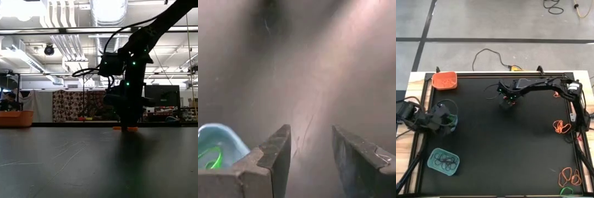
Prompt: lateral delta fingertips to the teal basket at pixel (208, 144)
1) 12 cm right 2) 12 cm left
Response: 2)

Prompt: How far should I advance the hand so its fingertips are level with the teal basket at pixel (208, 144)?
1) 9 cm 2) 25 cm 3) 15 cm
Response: 1)

